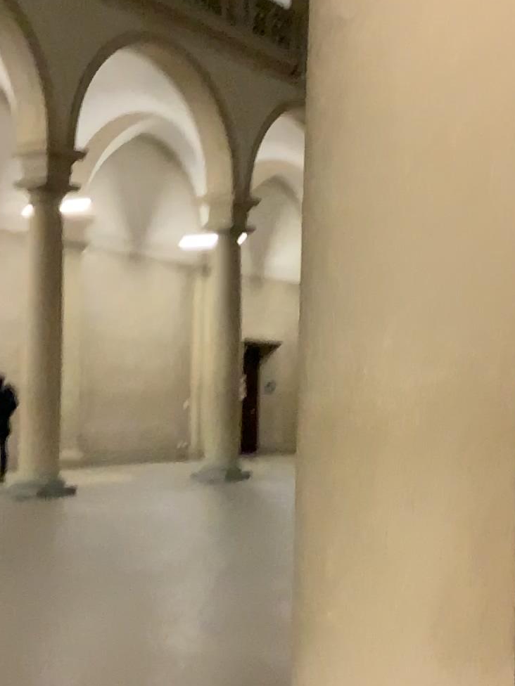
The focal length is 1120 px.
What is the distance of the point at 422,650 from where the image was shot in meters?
2.46

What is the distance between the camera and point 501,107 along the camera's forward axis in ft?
8.41

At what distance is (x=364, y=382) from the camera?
8.21 ft

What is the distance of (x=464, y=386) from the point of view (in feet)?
8.23

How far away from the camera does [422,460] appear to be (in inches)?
97.5

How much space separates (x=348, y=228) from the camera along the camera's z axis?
255 cm

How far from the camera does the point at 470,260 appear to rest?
2.52 meters

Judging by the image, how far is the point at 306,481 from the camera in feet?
8.50

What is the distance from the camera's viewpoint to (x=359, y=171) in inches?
100
